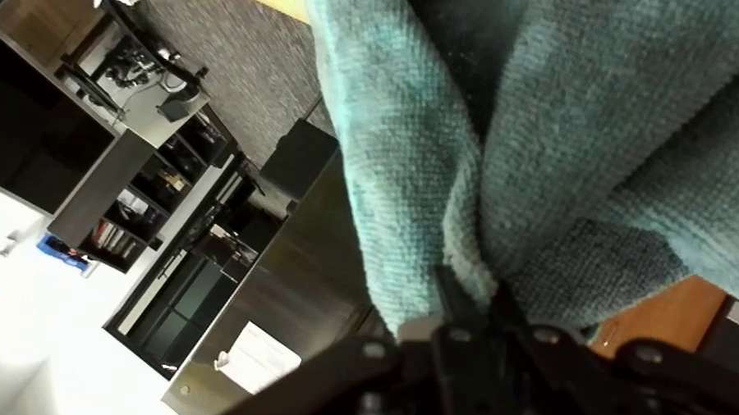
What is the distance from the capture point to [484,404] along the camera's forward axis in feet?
0.31

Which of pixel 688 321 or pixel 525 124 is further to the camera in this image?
pixel 688 321

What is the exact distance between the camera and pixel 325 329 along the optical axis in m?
2.23

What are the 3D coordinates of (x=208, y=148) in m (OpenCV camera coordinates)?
(-1.527, -0.555, 5.754)

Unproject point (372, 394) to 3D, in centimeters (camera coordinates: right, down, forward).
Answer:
(0.1, 3.4, 10.9)

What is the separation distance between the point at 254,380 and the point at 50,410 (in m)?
4.01

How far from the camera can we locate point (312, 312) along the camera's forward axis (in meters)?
2.27

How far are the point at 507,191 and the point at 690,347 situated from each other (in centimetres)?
247.0

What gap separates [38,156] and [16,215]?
0.53m

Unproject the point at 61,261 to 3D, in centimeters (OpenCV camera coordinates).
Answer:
(-261.3, 45.8, 505.9)

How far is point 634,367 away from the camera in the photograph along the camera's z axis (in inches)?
4.52

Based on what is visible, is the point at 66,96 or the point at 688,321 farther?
the point at 66,96

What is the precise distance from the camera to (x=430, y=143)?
0.15 m

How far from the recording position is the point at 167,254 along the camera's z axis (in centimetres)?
600.5

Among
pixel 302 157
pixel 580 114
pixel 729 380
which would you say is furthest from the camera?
pixel 302 157

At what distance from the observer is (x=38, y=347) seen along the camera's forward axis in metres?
5.28

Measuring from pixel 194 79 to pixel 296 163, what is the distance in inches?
76.95

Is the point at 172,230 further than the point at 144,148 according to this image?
Yes

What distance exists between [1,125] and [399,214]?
4.52m

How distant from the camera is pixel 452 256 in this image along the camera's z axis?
0.15 m

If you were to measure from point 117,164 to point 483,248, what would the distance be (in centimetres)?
519.4

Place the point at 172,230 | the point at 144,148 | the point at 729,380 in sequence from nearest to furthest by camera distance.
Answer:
the point at 729,380 → the point at 144,148 → the point at 172,230

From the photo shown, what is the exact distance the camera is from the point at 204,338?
91.32 inches
